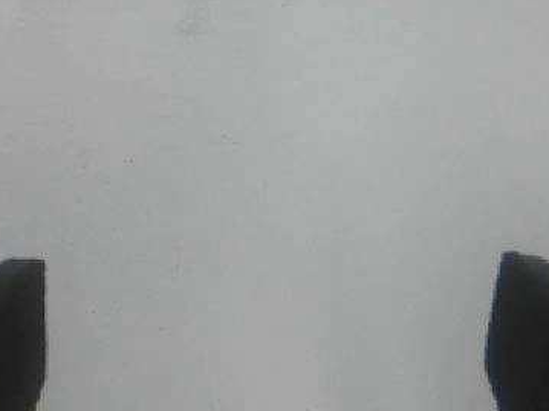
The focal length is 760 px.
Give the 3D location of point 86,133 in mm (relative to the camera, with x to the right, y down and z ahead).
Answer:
(-109, -42, 442)

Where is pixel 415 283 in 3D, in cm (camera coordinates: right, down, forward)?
(7.1, 3.9, 39.3)

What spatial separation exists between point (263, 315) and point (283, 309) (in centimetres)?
1.0

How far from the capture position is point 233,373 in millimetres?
366

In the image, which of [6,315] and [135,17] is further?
[135,17]

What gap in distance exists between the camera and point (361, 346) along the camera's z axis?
0.375 m

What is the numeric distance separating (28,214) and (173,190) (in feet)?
0.254

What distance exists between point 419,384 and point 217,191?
0.470 ft

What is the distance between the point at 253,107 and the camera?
455 mm

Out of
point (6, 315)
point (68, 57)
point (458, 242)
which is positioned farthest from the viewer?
point (68, 57)

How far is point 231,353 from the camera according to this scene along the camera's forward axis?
371 millimetres

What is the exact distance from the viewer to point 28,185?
0.421m

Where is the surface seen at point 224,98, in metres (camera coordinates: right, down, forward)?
(-0.031, -0.065, 0.459)

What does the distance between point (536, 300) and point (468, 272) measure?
0.299 metres

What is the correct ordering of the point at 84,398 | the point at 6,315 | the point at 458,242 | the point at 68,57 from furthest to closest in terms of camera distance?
1. the point at 68,57
2. the point at 458,242
3. the point at 84,398
4. the point at 6,315

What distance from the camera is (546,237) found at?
1.347 feet

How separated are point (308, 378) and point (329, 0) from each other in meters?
0.263

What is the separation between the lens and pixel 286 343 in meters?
0.375

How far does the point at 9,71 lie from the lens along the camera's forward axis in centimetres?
46.7

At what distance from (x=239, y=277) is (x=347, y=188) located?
8.0 centimetres

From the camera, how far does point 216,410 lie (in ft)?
1.170

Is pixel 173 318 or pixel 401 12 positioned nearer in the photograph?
pixel 173 318

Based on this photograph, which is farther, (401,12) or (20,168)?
(401,12)
